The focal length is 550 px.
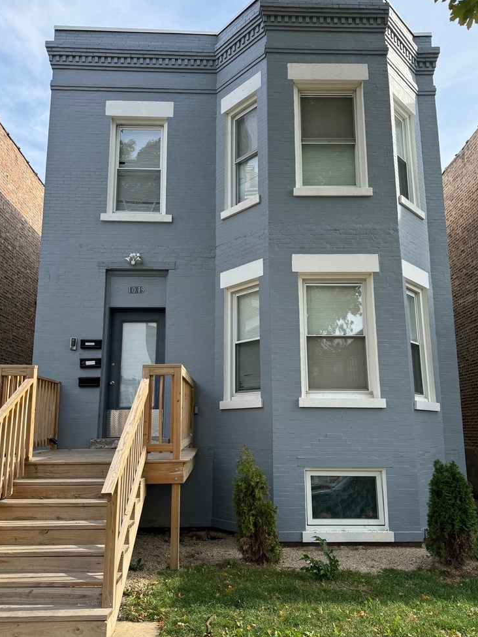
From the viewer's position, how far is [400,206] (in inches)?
319

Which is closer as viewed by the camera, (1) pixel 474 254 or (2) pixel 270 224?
(2) pixel 270 224

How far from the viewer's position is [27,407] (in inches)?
247

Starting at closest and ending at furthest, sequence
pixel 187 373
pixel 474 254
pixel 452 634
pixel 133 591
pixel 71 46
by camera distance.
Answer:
pixel 452 634
pixel 133 591
pixel 187 373
pixel 71 46
pixel 474 254

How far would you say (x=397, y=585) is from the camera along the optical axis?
5.27m

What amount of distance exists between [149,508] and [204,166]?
539cm

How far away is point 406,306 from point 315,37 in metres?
4.29

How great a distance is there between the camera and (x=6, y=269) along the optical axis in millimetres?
12592

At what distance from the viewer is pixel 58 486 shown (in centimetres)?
562

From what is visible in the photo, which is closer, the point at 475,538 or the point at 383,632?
the point at 383,632

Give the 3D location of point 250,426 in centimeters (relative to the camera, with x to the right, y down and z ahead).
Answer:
(15, 146, 748)

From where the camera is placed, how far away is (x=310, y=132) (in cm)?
841

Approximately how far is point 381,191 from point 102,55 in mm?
5173

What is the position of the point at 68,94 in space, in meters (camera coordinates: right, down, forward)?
(-2.80, -3.69, 9.21)

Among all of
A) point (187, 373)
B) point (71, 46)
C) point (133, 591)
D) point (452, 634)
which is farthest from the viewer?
point (71, 46)

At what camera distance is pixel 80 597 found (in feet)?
14.1

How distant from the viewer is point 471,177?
42.3ft

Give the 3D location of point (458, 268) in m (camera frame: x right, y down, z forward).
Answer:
(5.33, -1.21, 13.51)

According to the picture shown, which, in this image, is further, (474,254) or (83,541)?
(474,254)

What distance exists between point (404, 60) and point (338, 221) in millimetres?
3332

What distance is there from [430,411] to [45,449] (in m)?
5.50

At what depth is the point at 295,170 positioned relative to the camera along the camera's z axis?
8.06 m

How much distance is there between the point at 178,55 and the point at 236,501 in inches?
285
